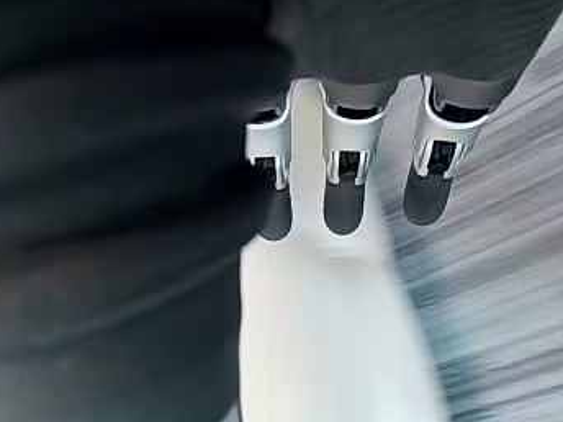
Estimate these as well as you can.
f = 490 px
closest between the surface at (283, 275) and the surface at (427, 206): The surface at (427, 206).
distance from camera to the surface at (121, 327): 0.060 metres.
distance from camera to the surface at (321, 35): 0.081 metres.
